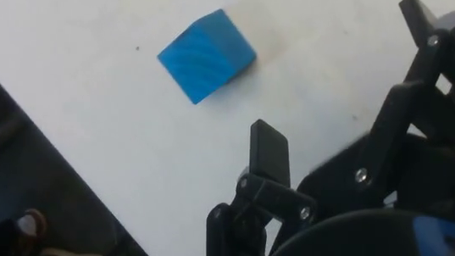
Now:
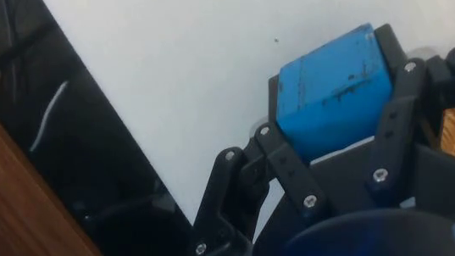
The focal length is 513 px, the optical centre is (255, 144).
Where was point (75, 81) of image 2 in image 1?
out of view
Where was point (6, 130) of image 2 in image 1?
out of view
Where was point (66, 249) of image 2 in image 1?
out of view
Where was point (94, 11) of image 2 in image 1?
[140, 205]
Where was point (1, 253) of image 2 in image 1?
out of view
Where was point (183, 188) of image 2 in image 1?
out of view
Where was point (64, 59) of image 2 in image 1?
hidden
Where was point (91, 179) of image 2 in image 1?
out of view
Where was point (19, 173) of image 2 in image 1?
out of view
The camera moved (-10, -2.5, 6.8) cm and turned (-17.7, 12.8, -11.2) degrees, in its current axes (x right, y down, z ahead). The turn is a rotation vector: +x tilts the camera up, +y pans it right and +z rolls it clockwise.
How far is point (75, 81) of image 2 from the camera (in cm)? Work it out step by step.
Match in image 1: out of view, so can't triangulate
Depth: about 120.0 cm
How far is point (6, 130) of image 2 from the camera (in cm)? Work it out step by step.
Match in image 1: out of view, so can't triangulate
Depth: about 62.2 cm
